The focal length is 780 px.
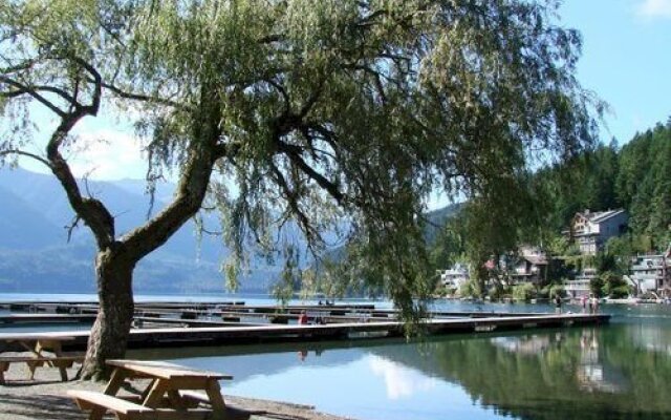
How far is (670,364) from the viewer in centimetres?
2295

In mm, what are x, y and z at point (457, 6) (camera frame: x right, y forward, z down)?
(1385, 8898, -2301)

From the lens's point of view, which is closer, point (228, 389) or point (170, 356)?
point (228, 389)

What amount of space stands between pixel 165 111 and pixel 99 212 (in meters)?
2.05

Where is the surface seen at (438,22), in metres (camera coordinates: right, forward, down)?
(1.19, 9.02, -2.15)

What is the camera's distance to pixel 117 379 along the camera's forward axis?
8.59 meters

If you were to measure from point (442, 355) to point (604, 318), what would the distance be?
905 inches

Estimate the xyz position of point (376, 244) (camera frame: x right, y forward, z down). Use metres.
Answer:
(0.50, 9.50, 0.41)

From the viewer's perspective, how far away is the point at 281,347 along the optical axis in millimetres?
26938

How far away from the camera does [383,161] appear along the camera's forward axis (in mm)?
9164

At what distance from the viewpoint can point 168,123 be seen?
9477mm

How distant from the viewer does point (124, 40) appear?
10406 mm

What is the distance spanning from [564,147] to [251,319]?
3579cm

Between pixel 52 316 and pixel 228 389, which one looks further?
pixel 52 316

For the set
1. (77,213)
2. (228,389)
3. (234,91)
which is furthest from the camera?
(228,389)

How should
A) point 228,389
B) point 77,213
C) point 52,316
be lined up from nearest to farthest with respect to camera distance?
point 77,213 → point 228,389 → point 52,316

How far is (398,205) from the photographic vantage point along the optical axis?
9281mm

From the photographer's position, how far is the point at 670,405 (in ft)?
49.8

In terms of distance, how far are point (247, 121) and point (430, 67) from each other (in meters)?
2.14

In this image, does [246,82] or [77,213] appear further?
[77,213]

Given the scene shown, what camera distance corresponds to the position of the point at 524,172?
375 inches

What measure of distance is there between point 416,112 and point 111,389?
185 inches

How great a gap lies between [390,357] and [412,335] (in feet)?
45.7
